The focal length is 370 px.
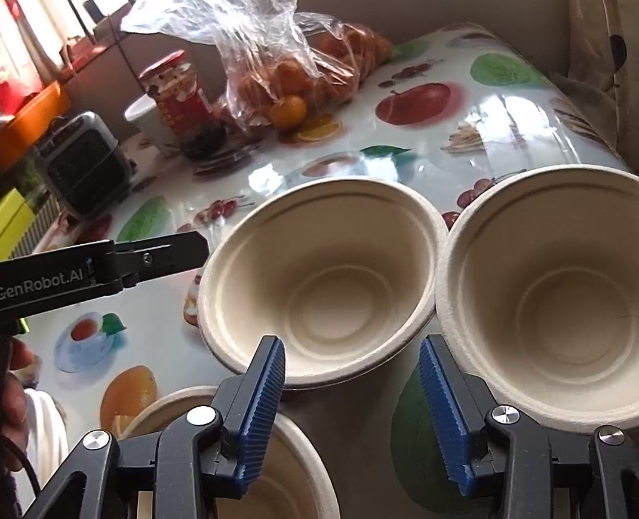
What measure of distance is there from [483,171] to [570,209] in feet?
0.325

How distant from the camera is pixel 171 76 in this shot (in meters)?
0.366

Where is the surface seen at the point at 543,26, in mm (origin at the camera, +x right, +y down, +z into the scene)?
(370, -395, 443)

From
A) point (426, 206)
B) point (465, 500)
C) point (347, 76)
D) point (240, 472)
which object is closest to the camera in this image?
point (240, 472)

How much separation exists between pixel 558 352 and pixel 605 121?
18.25 inches

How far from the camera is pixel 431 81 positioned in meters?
0.363

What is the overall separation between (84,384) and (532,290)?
34.1 cm

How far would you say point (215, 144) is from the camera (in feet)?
1.447

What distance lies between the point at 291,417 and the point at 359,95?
0.361 m

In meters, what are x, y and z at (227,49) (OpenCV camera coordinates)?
(-0.117, -0.254, 0.387)

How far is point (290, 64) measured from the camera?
0.372 metres

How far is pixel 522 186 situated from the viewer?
6.32 inches

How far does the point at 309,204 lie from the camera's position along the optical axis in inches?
8.85

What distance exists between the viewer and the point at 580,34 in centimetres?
40.1

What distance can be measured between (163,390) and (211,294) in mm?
94

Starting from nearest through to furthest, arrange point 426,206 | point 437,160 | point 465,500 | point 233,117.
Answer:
point 465,500 → point 426,206 → point 437,160 → point 233,117

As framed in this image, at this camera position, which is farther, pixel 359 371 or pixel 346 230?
pixel 346 230

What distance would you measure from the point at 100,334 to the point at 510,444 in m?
0.335

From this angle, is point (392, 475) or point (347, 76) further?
point (347, 76)

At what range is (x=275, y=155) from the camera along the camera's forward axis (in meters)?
0.375

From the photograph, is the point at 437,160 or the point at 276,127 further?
the point at 276,127

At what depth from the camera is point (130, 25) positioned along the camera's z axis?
39.1cm

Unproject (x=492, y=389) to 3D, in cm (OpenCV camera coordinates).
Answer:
(5.8, 4.5, 11.0)
